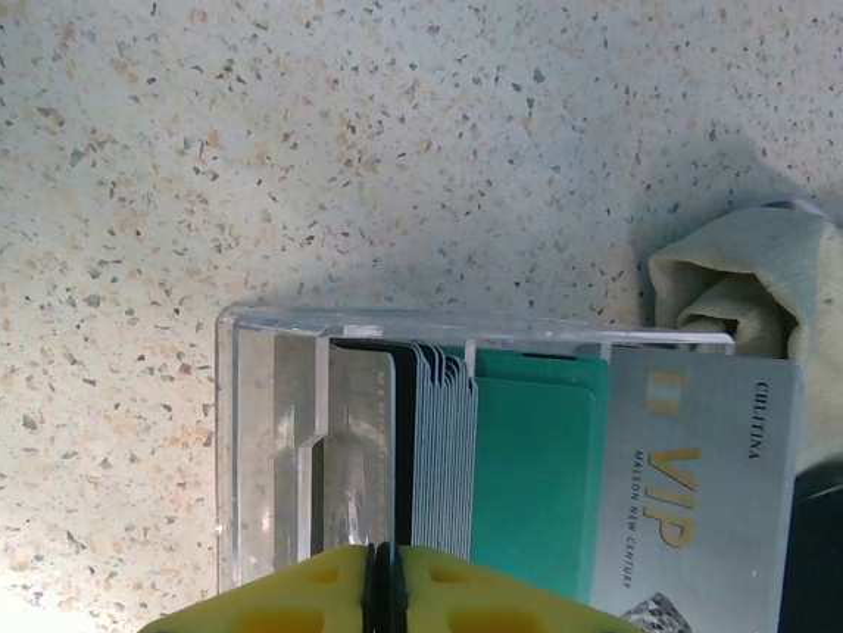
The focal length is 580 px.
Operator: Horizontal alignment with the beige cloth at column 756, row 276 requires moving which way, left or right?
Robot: right
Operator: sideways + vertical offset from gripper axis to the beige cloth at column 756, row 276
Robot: right 0.11 metres / up 0.02 metres
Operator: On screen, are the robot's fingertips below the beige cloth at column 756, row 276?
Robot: yes
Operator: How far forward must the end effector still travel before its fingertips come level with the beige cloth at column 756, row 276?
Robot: 0.09 metres
